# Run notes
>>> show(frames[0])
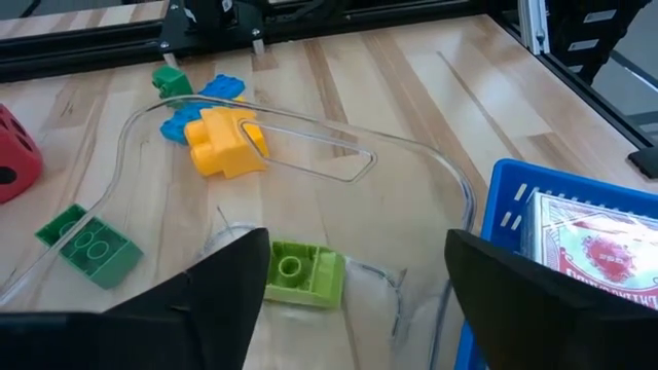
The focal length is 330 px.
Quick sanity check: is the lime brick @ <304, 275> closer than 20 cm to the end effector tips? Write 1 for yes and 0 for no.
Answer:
1
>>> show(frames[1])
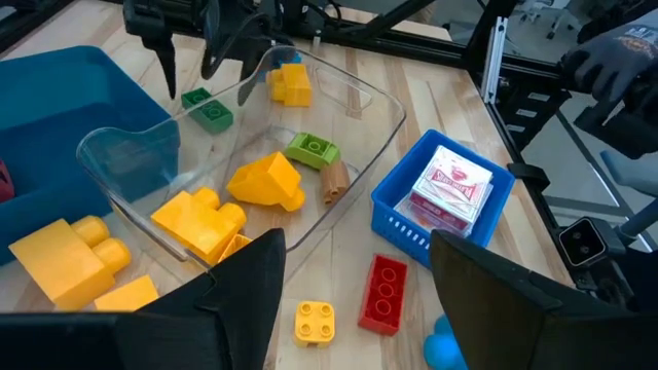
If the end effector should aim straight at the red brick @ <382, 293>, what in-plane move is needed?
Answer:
3.7 cm right; 13.9 cm down
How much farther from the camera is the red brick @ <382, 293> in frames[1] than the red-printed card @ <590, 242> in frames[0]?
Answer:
14.0 cm
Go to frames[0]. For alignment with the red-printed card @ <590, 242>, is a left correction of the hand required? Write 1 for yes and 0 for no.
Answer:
0
